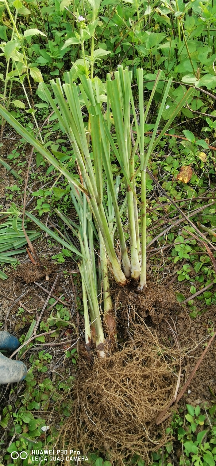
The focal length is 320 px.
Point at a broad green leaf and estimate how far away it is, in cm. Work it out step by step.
Pixel: (53, 234)
Endpoints: (26, 213), (82, 256)
Apparent size = sqrt((82 - 26)^2 + (256 - 213)^2) = 71 px
Real size: about 21.1 cm
Distance = focal length * real size / apparent size = 320 * 21.1 / 71 = 95.1 cm
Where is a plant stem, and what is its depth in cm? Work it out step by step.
Pixel: (143, 231)
Endpoints: (141, 289), (144, 169)
Apparent size = sqrt((144 - 141)^2 + (289 - 169)^2) = 120 px
Real size: about 30.4 cm
Distance = focal length * real size / apparent size = 320 * 30.4 / 120 = 81.1 cm
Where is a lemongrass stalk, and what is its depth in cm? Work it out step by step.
Pixel: (144, 184)
Endpoints: (140, 72), (140, 288)
Apparent size = 288 - 72 = 216 px
Real size: about 54.6 cm
Distance = focal length * real size / apparent size = 320 * 54.6 / 216 = 80.9 cm
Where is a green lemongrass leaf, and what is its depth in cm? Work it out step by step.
Pixel: (141, 113)
Endpoints: (141, 168), (142, 71)
Apparent size = sqrt((142 - 141)^2 + (168 - 71)^2) = 97 px
Real size: about 21.1 cm
Distance = focal length * real size / apparent size = 320 * 21.1 / 97 = 69.6 cm
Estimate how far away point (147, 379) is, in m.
0.77
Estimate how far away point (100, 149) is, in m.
0.67
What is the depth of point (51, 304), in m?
0.98
